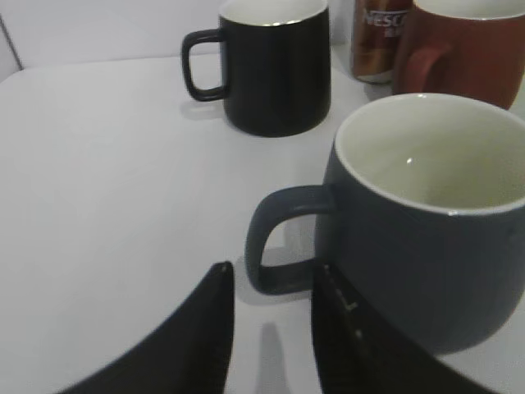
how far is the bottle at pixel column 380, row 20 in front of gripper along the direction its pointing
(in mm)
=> 266 millimeters ahead.
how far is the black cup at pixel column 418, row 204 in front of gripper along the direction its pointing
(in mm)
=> 20 millimeters ahead.
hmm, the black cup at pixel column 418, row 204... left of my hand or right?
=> Easy: right.
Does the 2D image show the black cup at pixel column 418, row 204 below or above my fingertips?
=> The black cup at pixel column 418, row 204 appears above the fingertips in the 2D image.
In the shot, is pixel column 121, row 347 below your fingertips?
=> Yes.
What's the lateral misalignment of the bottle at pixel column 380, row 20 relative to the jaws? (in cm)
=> 9.5 centimeters right or so.
